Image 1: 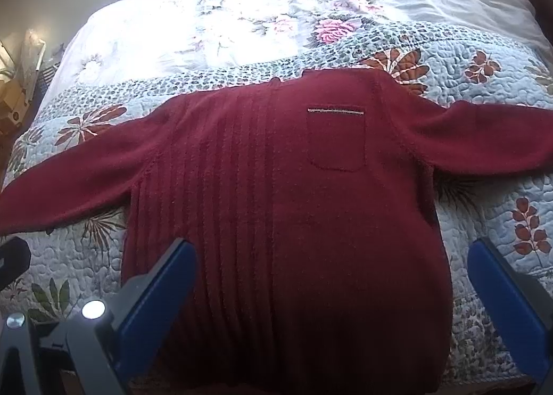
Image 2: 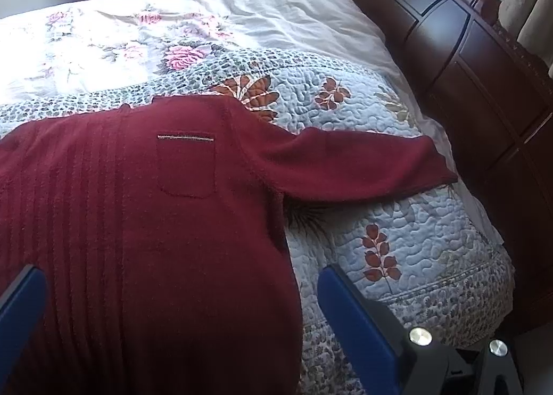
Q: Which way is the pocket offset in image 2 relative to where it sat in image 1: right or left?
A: left
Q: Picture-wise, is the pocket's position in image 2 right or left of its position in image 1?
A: left
